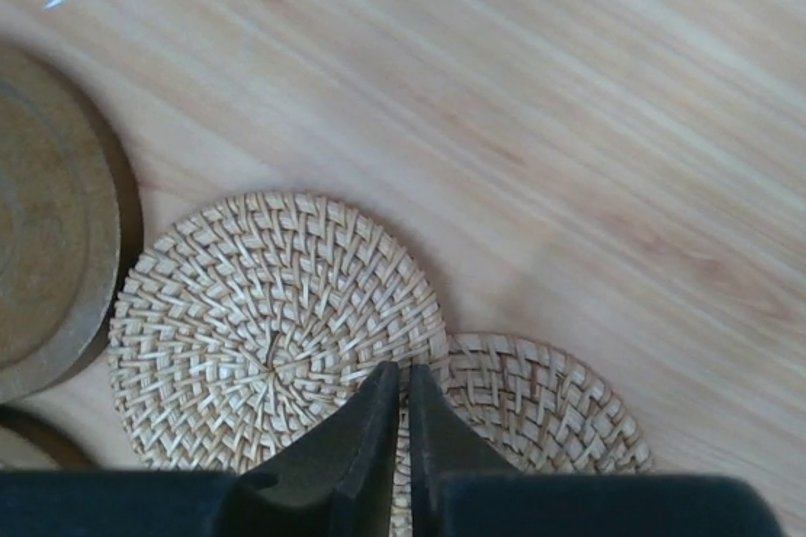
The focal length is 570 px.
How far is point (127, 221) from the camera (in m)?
0.164
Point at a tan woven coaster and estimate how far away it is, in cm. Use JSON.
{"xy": [265, 306], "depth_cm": 16.2}
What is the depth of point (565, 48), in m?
0.150
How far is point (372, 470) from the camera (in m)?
0.094
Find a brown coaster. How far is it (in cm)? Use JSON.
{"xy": [51, 192], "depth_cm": 16.6}
